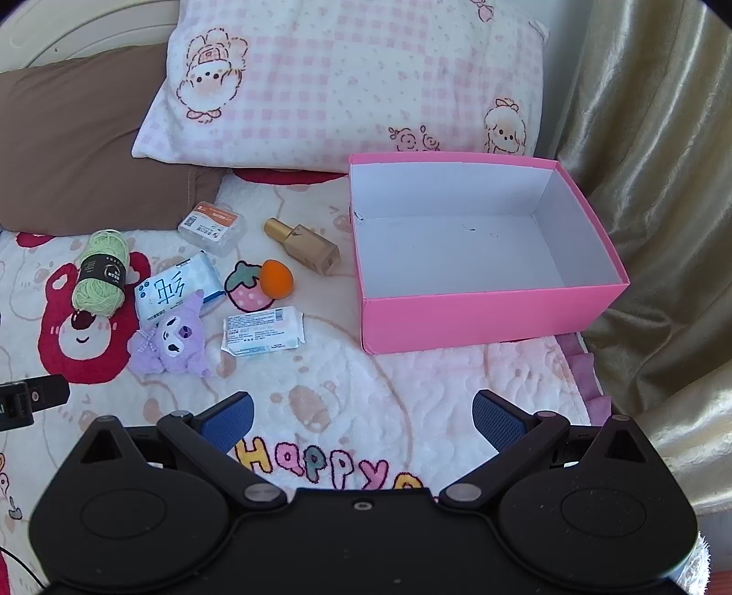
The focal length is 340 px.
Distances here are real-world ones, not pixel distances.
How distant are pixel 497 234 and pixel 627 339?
388mm

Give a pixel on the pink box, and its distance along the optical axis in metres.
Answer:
[481, 316], 0.307 metres

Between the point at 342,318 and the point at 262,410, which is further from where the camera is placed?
the point at 342,318

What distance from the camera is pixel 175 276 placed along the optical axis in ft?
1.305

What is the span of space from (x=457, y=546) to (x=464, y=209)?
1.542ft

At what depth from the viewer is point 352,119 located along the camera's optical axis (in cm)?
44.4

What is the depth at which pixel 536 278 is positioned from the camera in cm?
41.2

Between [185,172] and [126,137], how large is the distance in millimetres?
135

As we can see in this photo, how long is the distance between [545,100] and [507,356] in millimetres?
598

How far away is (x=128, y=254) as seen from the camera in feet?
1.333

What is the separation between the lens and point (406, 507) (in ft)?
0.173

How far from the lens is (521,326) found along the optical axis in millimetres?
335

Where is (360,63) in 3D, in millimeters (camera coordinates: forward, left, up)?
(402, 3, 375)

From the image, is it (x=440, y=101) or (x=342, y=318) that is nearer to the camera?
(x=342, y=318)

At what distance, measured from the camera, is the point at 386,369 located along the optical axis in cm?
35.6

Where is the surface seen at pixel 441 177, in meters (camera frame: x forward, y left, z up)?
(0.401, -0.102, 0.177)

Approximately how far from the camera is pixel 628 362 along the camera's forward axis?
52.8 cm

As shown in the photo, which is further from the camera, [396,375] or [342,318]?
[342,318]
